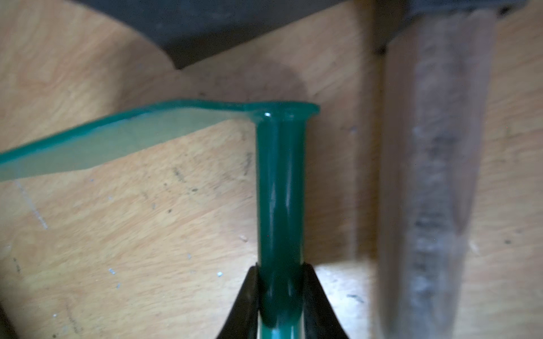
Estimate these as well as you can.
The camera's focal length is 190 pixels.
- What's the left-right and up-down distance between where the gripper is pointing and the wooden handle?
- right: 5cm, then up: 9cm
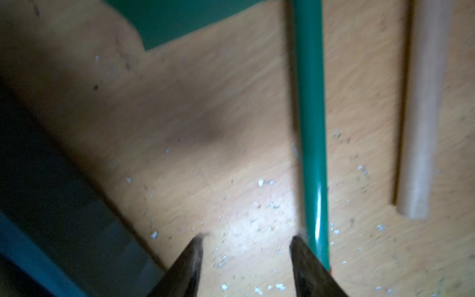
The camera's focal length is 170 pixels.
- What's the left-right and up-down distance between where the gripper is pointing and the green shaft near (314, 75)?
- right: 5cm, then up: 8cm
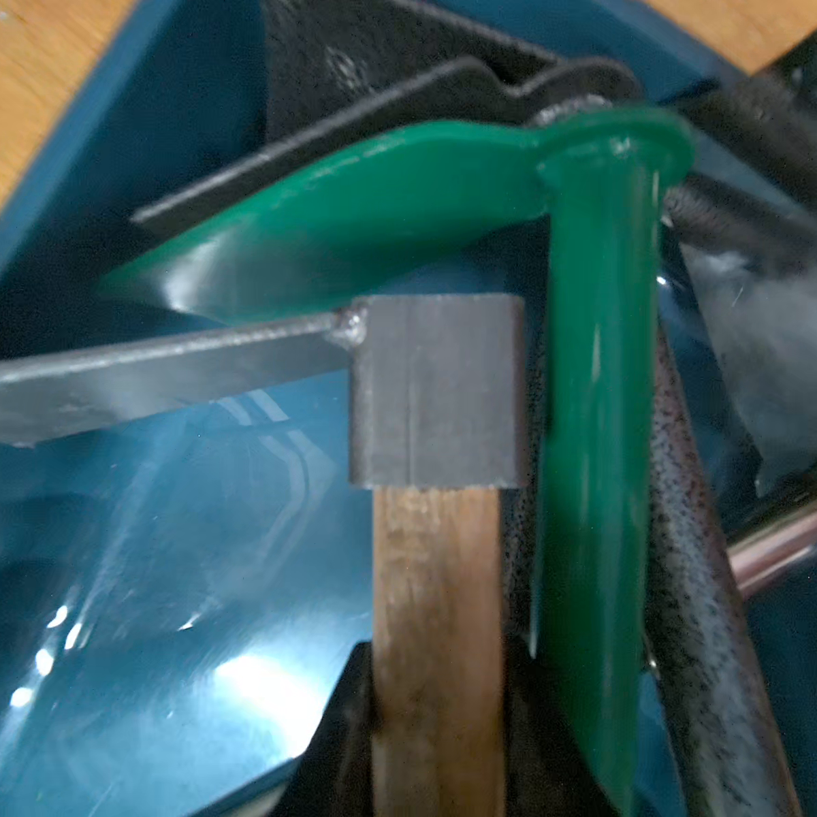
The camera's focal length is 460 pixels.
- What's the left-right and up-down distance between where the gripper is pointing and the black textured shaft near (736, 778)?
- right: 6cm, then down: 1cm
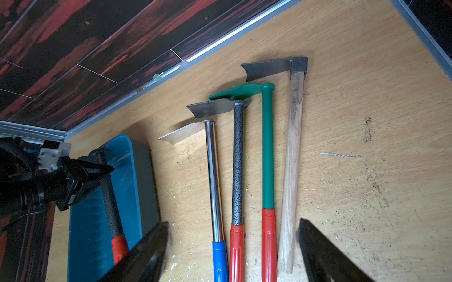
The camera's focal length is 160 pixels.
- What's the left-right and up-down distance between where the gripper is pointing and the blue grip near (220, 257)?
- left: 2cm, then down: 23cm
